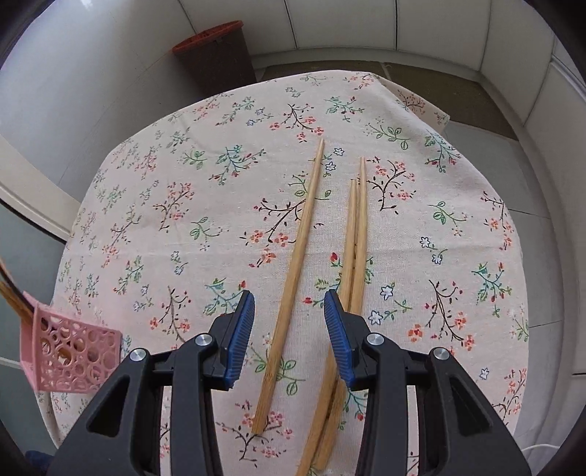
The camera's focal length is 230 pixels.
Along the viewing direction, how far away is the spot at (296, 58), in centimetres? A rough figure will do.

71 centimetres

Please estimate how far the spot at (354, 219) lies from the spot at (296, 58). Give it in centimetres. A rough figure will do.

94 centimetres

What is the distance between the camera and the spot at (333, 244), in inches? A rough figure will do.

6 inches

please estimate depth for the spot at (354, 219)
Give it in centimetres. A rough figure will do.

16 centimetres

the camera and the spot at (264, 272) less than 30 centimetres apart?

yes

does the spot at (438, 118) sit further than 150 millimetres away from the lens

yes

